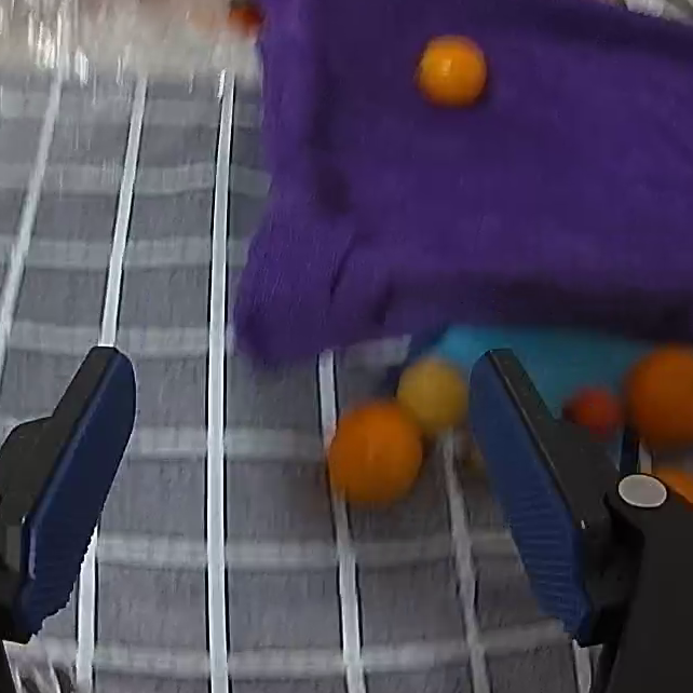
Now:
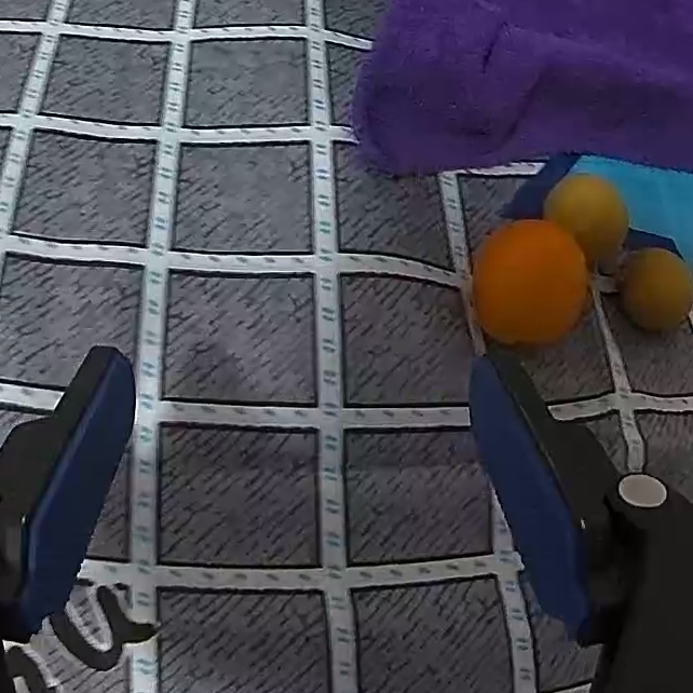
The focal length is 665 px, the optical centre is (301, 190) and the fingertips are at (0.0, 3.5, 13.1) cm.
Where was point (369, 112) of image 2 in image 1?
[249, 327]
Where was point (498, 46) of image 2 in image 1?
[344, 276]
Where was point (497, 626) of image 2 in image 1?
out of view
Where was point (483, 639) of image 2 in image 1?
out of view
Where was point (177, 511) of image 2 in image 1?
[109, 614]
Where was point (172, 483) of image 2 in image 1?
[104, 599]
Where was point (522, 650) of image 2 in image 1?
out of view
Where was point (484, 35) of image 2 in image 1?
[330, 268]
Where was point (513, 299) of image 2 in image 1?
[361, 470]
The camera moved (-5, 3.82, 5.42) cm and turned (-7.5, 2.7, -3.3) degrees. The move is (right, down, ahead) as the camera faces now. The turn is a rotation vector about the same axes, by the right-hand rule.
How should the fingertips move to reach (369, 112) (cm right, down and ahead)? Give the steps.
Match in image 1: (249, 327)
Lens distortion: small
Corrected for the turn = (249, 327) rotated by (7.5, -2.7, 3.3) degrees = (213, 235)
Disparity in x = 213 − 369 = -156 px
Pixels from centre = 213 − 301 = -88 px
Depth = (focal length × move right − pixels from centre × move ahead) ÷ disparity = (665 × (-5) − (-88) × 5.42) ÷ (-156) = (-3325 − (-476.96)) ÷ (-156) = -2848.04 ÷ (-156) = 18.3 cm
Right of the camera = (x − centre x) × depth ÷ focal length = (369 − 301) × 18.3 ÷ 665 = 1.9 cm
Down from the camera = (y − centre y) × depth ÷ focal length = (112 − 190) × 18.3 ÷ 665 = -2.1 cm
Offset = (right, down, depth) − fingertips = (1.9, -2.1, 18.3) − (0.0, 3.5, 13.1) = (1.9, -5.6, 5.2) cm
Between the fingers? no
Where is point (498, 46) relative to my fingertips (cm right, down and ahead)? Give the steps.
Match in image 1: (344, 276)
Lens distortion: small
Corrected for the turn = (344, 276) rotated by (7.5, -2.7, 3.3) degrees = (310, 190)
Disparity in x = 310 − 498 = -188 px
Pixels from centre = 310 − 301 = 9 px
Depth = (focal length × move right − pixels from centre × move ahead) ÷ disparity = (665 × (-5) − 9 × 5.42) ÷ (-188) = (-3325 − 48.78) ÷ (-188) = -3373.78 ÷ (-188) = 17.9 cm
Right of the camera ≈ 5.5 cm
Down from the camera ≈ -4.0 cm
Offset = (right, down, depth) − fingertips = (5.5, -4.0, 17.9) − (0.0, 3.5, 13.1) = (5.5, -7.5, 4.8) cm
Between the fingers? no
